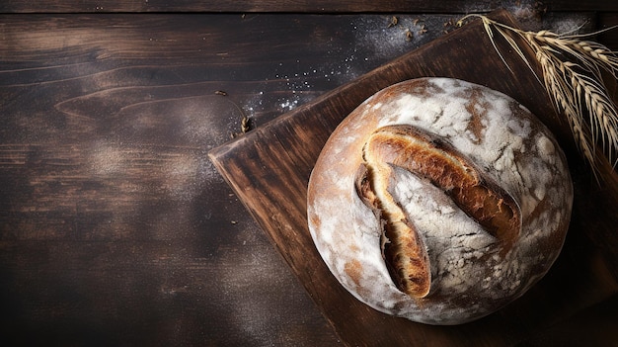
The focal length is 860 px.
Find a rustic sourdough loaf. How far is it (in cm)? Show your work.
Pixel: (439, 201)
Opposite edges: (309, 213), (572, 189)
Apparent span = √((572 − 309)² + (213 − 189)²) = 264 px
Real span ≈ 22.5 cm
Distance from the camera = focal length × real span / apparent span = 860 × 22.5 / 264 = 73.3 cm
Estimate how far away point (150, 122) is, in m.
0.960
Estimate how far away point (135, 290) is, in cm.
96.1
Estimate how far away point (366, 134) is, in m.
0.756
